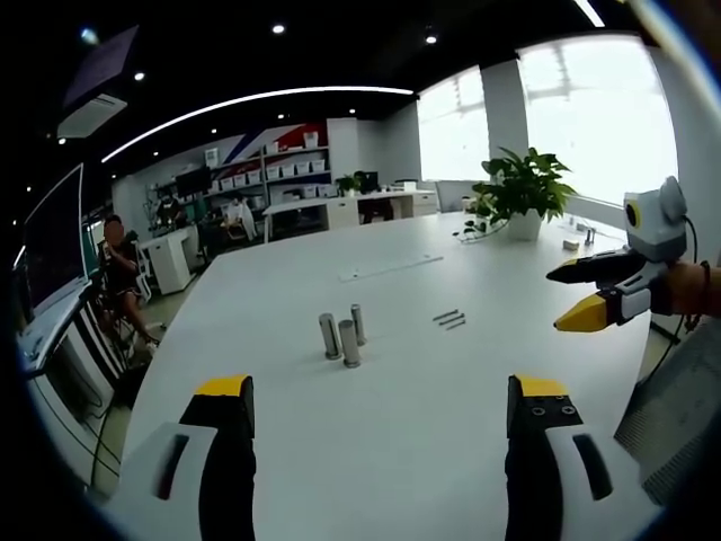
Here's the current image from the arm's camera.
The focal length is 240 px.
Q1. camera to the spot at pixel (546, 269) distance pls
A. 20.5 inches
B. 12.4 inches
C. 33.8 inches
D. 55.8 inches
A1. A. 20.5 inches

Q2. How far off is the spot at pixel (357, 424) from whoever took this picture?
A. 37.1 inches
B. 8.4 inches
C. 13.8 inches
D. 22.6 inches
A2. B. 8.4 inches

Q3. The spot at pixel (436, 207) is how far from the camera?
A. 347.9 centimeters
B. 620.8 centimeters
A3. A. 347.9 centimeters

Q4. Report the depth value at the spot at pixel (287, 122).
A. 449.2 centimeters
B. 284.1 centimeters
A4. A. 449.2 centimeters

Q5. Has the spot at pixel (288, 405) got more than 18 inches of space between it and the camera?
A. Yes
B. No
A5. B. No

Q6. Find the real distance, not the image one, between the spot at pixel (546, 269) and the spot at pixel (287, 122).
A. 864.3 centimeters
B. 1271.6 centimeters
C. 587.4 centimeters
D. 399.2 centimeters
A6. C. 587.4 centimeters

